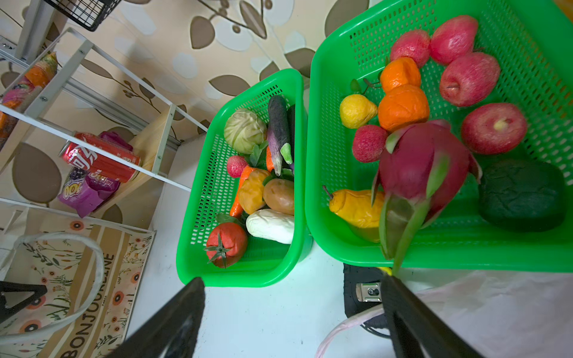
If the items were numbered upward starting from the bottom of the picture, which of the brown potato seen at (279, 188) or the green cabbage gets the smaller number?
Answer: The brown potato
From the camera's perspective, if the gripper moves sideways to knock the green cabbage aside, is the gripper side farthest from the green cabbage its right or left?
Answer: Right
